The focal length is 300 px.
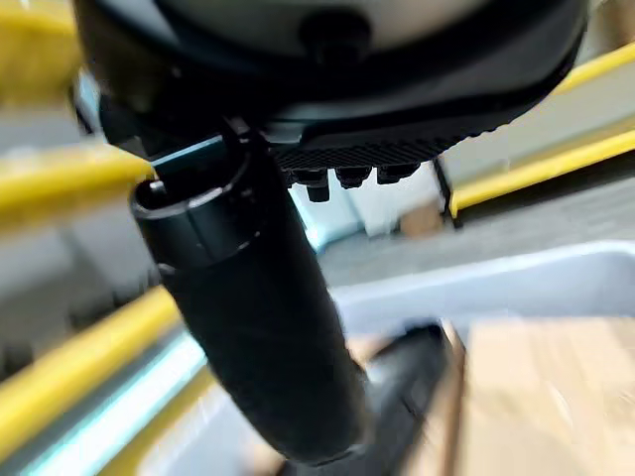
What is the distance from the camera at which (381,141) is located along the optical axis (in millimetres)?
70

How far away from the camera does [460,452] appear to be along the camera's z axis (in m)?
0.302

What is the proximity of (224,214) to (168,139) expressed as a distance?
0.062ft

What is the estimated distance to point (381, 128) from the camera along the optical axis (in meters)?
0.065

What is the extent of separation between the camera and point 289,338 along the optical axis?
3.01 inches

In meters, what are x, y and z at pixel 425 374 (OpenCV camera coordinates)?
(0.139, 0.165, 0.386)

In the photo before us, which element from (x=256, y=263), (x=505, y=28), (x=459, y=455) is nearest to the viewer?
(x=505, y=28)

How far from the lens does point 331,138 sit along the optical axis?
6.7cm

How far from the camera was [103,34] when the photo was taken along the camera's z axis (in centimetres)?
4.6

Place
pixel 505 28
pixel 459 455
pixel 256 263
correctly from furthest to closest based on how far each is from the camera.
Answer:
pixel 459 455 → pixel 256 263 → pixel 505 28

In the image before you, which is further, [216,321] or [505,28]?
[216,321]

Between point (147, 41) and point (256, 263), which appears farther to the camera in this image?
point (256, 263)

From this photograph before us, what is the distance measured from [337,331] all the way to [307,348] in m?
0.011

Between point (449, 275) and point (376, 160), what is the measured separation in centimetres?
43.4

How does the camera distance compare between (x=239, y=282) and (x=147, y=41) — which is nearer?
(x=147, y=41)

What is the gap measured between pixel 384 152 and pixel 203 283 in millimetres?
54

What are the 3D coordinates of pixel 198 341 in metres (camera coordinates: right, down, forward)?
(-0.031, 0.025, 0.078)

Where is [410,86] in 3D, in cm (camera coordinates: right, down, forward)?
(1.7, -2.9, 5.5)

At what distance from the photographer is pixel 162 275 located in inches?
2.70

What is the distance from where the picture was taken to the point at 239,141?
0.201 ft

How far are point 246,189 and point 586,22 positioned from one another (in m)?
0.067

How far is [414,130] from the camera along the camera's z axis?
6.6 cm
